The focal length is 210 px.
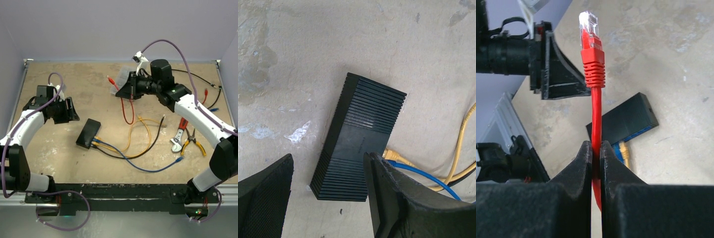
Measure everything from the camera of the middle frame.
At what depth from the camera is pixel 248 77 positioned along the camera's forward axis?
0.187 metres

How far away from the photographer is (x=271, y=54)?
0.191m

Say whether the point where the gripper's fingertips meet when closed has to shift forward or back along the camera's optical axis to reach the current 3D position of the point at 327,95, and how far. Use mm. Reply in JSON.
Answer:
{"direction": "forward", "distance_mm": 81}

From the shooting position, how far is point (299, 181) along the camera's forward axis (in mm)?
241

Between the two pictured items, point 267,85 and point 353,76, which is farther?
point 353,76

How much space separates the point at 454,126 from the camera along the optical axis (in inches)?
13.42

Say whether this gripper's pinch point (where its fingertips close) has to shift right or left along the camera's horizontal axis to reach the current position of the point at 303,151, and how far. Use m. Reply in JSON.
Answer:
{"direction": "left", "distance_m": 0.042}

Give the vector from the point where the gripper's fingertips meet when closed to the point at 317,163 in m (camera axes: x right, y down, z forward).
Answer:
(-0.029, 0.026, 0.098)

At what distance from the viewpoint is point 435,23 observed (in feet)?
0.880

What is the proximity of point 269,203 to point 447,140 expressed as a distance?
0.309 m

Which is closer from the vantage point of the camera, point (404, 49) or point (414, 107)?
point (404, 49)

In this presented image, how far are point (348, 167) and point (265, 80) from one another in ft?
0.407

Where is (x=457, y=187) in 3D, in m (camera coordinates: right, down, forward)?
(0.183, 0.125, 0.396)

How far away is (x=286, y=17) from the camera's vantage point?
18.8 cm

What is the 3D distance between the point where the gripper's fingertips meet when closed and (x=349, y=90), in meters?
0.092

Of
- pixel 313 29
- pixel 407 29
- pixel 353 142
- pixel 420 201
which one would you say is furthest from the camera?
pixel 407 29

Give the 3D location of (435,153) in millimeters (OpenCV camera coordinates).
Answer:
(123, 55, 340)

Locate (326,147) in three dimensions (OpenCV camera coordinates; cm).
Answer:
(-3.5, 3.2, 23.6)

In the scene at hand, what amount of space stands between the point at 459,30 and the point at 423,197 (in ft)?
0.921

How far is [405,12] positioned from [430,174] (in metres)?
0.226

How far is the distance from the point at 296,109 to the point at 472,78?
26.6 centimetres

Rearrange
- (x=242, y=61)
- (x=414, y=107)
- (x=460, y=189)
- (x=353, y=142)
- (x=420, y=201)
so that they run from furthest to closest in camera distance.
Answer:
(x=460, y=189) > (x=414, y=107) > (x=353, y=142) > (x=242, y=61) > (x=420, y=201)

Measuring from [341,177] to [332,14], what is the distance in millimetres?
169

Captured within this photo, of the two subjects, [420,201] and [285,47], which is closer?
[420,201]

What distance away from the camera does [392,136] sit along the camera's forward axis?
28.7 cm

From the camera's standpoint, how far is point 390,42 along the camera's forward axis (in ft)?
0.808

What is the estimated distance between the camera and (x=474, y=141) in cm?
37.9
